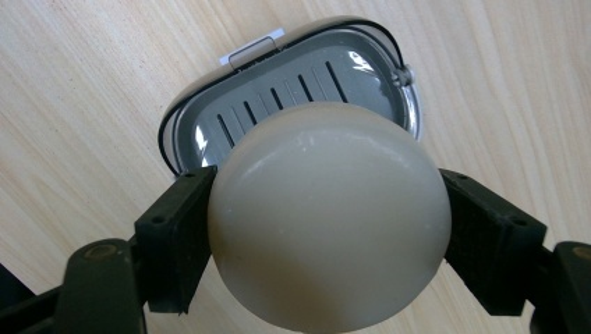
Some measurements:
The distance from the camera to point (410,231) is 7.7 cm.
Between the open grey soap dish at (293,77) and the round cream soap bar at (328,215), the distance is 11.2 cm.
The depth of point (60,159) is 19.4 cm.
Looking at the open grey soap dish at (293,77) and the round cream soap bar at (328,215), what sits nearer the lens is the round cream soap bar.
From where the picture was taken, point (545,124) is about 21.2 cm away.
